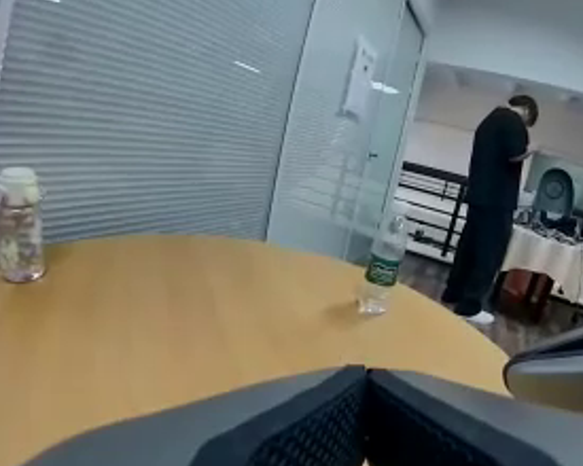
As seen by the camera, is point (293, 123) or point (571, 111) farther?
point (571, 111)

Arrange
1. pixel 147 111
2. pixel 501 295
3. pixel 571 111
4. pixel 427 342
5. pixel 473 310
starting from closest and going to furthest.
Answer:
pixel 427 342 < pixel 147 111 < pixel 473 310 < pixel 501 295 < pixel 571 111

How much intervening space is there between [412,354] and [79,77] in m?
0.897

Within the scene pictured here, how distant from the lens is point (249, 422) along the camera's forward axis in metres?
0.071

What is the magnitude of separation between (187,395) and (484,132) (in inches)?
86.97

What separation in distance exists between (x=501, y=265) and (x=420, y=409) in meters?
2.376

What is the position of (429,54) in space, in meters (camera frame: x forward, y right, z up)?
(2.779, 1.344, 1.859)

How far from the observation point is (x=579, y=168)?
2.881 metres

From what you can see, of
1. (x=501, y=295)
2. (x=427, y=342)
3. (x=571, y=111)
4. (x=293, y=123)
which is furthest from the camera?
(x=571, y=111)

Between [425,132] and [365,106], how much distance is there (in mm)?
2060

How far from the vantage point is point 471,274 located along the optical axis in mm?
1986

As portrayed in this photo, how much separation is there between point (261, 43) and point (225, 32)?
182mm

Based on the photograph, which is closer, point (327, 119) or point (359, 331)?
point (359, 331)

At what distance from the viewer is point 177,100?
898mm

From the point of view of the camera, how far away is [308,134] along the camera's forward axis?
5.058 feet

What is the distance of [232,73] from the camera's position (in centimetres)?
102.5

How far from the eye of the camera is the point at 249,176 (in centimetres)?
129.0

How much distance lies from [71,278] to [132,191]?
389mm

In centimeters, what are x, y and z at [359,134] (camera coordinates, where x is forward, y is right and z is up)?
(207.2, 44.5, 67.4)

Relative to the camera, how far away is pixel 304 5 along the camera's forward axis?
1169 millimetres

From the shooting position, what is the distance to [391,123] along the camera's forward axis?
255.7 cm

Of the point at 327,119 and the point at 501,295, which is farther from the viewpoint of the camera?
the point at 501,295

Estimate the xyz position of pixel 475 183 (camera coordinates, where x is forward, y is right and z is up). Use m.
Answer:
(1.891, 1.228, 0.337)
